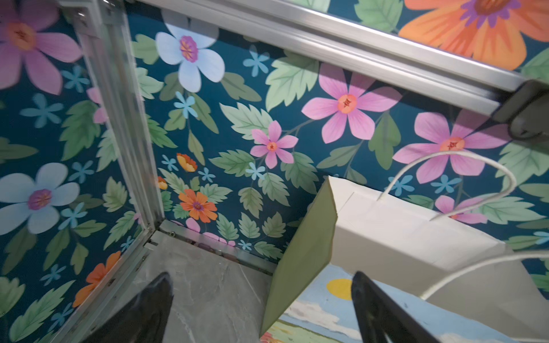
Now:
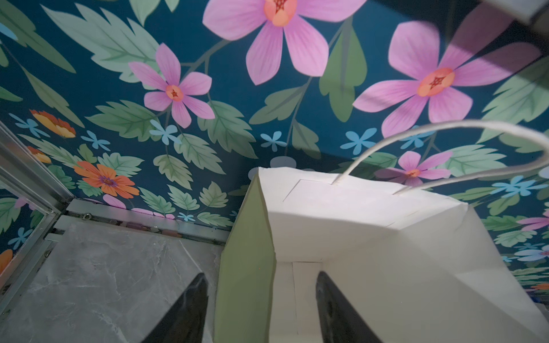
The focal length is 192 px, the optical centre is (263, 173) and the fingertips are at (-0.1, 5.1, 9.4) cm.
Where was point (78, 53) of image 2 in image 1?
[225, 123]
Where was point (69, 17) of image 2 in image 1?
[230, 107]
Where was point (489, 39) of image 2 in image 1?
[481, 122]
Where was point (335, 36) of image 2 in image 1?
[379, 119]
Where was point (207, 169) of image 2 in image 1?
[276, 201]
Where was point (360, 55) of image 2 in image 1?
[395, 129]
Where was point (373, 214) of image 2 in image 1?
[417, 245]
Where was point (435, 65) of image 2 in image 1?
[448, 135]
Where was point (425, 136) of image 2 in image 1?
[454, 183]
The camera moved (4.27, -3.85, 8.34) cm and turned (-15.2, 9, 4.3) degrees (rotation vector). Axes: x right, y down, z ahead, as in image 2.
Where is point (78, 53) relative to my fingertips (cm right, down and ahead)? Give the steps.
Match in image 1: (225, 123)
Lens distortion: small
Without the rotation = (225, 123) rotated by (15.2, -9, -4.3) degrees = (179, 64)
Shift in x = 179 - 78 = 101 px
Pixels from centre = 179 - 263 = -84 px
Depth = (focal length * move right - pixels from centre * move ahead) / shift = (192 * 4.27 - (-84) * 8.34) / 101 = (819.84 - (-700.56)) / 101 = 1520.4 / 101 = 15.1 cm
Right of the camera ~ -14.5 cm
Down from the camera ~ -9.0 cm
From the fingertips = (right, down, depth) - fingertips = (-14.5, -9.0, 15.1) - (-0.1, 5.1, 9.4) = (-14.4, -14.1, 5.7) cm
Between the fingers? no
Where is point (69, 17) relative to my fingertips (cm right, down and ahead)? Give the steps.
Match in image 1: (230, 107)
Lens distortion: small
Without the rotation = (230, 107) rotated by (15.2, -9, -4.3) degrees = (182, 42)
Shift in x = 182 - 69 = 113 px
Pixels from centre = 182 - 263 = -81 px
Depth = (focal length * move right - pixels from centre * move ahead) / shift = (192 * 4.27 - (-81) * 8.34) / 113 = (819.84 - (-675.54)) / 113 = 1495.38 / 113 = 13.2 cm
Right of the camera ~ -13.4 cm
Down from the camera ~ -10.1 cm
From the fingertips = (right, down, depth) - fingertips = (-13.4, -10.1, 13.2) - (-0.1, 5.1, 9.4) = (-13.3, -15.2, 3.8) cm
Between the fingers? no
